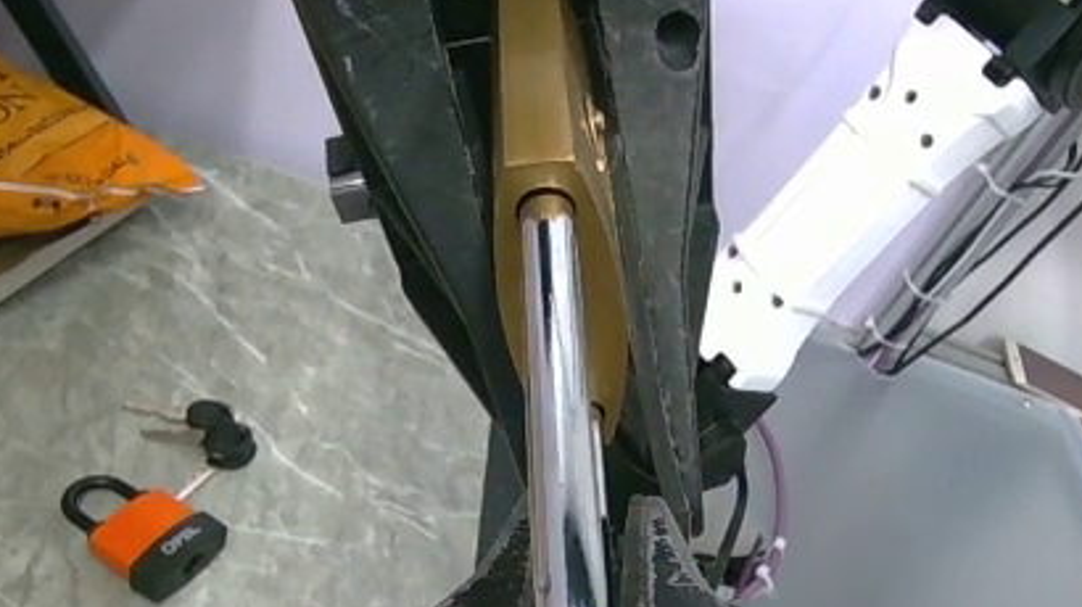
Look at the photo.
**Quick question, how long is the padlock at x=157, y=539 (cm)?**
Somewhere around 7.6 centimeters.

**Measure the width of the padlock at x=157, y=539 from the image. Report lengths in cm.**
I'd say 4.2 centimeters.

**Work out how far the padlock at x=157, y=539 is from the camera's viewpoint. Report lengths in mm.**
About 466 millimeters from the camera.

